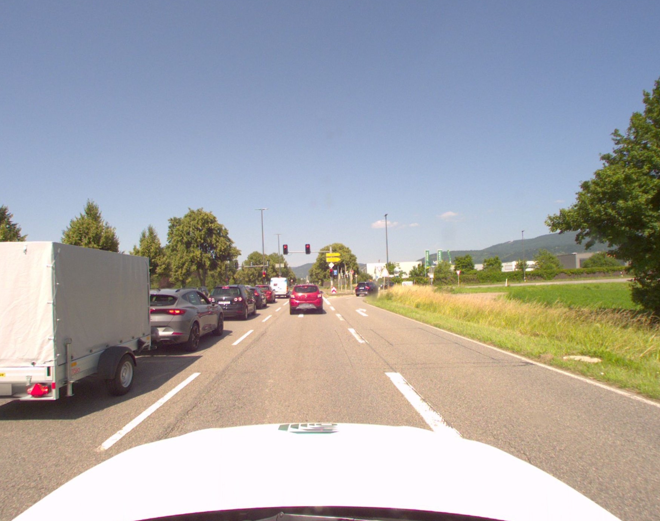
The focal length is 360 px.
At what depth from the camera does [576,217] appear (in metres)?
15.5

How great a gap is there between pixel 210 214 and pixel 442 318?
6199cm

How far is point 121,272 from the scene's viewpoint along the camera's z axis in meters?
5.34

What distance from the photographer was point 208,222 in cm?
6669

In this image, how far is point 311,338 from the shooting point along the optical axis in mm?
10138

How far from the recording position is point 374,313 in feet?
59.5

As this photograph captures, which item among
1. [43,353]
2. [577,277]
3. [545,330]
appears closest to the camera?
[43,353]

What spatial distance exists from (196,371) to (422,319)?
10087mm

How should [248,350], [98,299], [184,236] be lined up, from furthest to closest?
[184,236] → [248,350] → [98,299]

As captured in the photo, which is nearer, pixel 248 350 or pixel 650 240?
pixel 248 350

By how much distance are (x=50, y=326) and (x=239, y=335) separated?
707cm

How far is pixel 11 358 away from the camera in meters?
3.74

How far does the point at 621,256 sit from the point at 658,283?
1792 millimetres

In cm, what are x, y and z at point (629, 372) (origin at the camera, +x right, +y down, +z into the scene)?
(468, 177, 602)

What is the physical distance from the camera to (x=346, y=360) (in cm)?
717

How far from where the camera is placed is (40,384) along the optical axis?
12.1ft

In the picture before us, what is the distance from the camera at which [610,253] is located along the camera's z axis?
16693 millimetres

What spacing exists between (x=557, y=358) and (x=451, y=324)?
5.78m

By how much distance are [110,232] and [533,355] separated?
37.5 metres

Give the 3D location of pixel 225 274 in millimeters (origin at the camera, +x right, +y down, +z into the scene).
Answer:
(-22443, 2988, 74965)

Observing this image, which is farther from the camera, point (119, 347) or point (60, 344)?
point (119, 347)

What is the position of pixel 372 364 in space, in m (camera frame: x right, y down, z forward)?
(0.76, 1.93, 6.70)

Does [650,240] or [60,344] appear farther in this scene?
[650,240]
